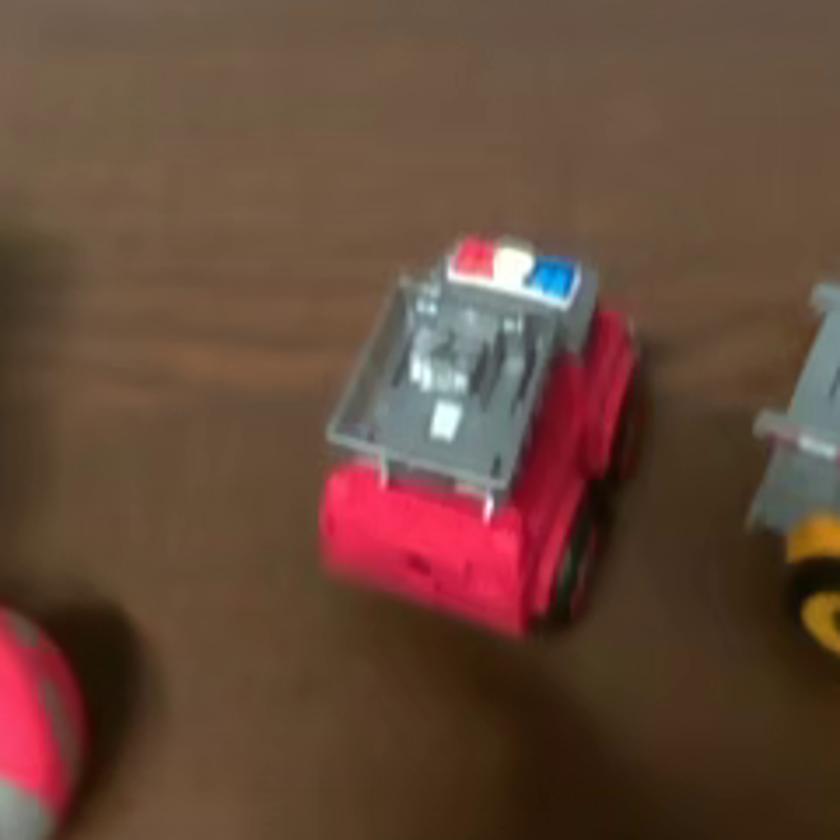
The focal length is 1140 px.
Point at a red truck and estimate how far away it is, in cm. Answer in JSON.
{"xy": [488, 411], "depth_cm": 22.7}
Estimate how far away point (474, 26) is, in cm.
46.2
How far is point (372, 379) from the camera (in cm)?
23.9
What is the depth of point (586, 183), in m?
0.388
